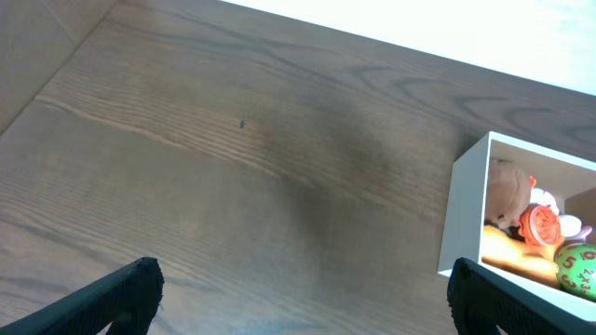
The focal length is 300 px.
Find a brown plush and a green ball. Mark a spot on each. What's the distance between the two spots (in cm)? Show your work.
Brown plush: pixel (507, 189), depth ~ 39.1 cm
Green ball: pixel (575, 255), depth ~ 36.2 cm
Gap across the image ~ 10.0 cm
Depth gap = 39.1 - 36.2 = 2.9 cm
Distance = sqrt(gap across the image**2 + depth gap**2) = sqrt(10.0**2 + 2.9**2) = 10.4 cm
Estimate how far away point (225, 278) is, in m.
0.412
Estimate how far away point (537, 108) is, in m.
0.555
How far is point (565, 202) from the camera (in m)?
0.473
